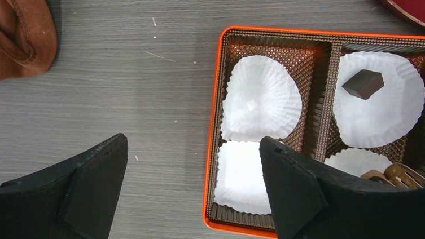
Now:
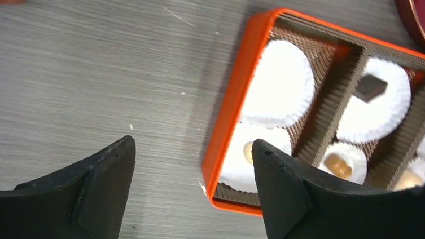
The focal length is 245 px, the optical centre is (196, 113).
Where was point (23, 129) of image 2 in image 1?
hidden
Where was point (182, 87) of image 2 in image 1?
[174, 115]
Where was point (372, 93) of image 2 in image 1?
[367, 88]
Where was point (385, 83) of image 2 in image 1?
[379, 75]
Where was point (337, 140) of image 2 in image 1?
[346, 146]
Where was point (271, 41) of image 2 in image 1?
[241, 58]
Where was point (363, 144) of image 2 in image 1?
[384, 148]
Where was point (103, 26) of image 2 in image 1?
[103, 76]
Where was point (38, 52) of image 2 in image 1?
[61, 105]
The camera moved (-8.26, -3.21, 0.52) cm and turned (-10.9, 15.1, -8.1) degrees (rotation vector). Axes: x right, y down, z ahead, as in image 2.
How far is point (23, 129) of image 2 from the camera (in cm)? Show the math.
In image 1: hidden, so can't triangulate
Depth by eye: about 26.3 cm
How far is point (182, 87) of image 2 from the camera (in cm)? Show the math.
In image 1: (174, 115)
Lens distortion: small
With the camera's turn undone = (174, 115) rotated by (10.9, -15.1, 8.1) degrees = (108, 58)
Disparity in x = 108 - 182 = -74 px
Pixels from centre = 108 - 196 = -88 px
Depth = (focal length * move right - pixels from centre * move ahead) / disparity = (245 * (-8.26) - (-88) * 0.52) / (-74) = (-2023.7 - (-45.76)) / (-74) = -1977.94 / (-74) = 26.7 cm
